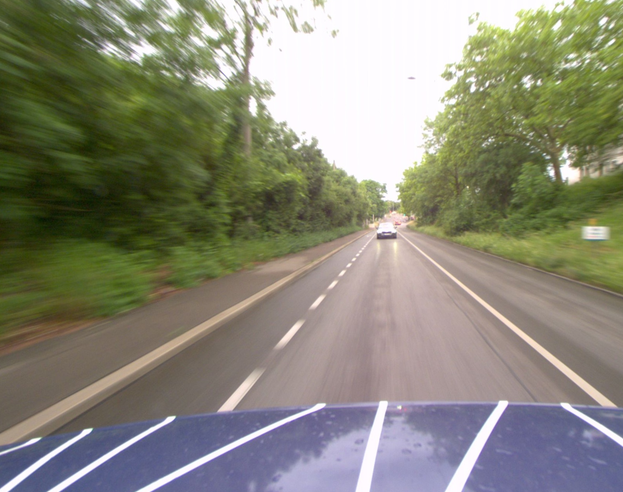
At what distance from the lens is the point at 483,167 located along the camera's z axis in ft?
70.9

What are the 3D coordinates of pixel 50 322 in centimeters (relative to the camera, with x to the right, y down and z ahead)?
(-365, 107, 613)

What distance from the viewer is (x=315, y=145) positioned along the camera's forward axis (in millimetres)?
20744

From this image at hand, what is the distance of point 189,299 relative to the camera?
26.4ft

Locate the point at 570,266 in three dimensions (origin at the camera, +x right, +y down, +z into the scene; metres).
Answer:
(7.42, 0.63, 8.94)

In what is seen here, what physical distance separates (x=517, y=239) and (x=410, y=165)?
4660 cm

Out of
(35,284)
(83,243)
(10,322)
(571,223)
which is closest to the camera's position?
(10,322)

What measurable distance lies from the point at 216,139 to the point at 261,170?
8.14ft

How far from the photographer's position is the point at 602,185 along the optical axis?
45.1 feet

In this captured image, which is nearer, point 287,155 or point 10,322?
point 10,322

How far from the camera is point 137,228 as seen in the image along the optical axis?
9727mm

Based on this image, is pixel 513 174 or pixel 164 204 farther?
pixel 513 174

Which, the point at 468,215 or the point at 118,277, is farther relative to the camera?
the point at 468,215

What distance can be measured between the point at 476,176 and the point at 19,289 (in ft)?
74.5

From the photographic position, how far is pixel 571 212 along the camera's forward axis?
13.1m

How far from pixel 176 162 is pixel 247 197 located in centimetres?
535

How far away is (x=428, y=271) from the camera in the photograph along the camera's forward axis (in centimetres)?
1097

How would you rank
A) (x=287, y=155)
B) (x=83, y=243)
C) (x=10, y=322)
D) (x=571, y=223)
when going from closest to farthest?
(x=10, y=322)
(x=83, y=243)
(x=571, y=223)
(x=287, y=155)

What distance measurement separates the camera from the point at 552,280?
9.37 m

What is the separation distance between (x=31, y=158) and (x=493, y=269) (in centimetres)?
1211

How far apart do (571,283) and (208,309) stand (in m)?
8.99

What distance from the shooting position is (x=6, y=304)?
6.42 meters

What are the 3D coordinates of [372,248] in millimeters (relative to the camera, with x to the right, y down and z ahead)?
(3849, 147, 21134)
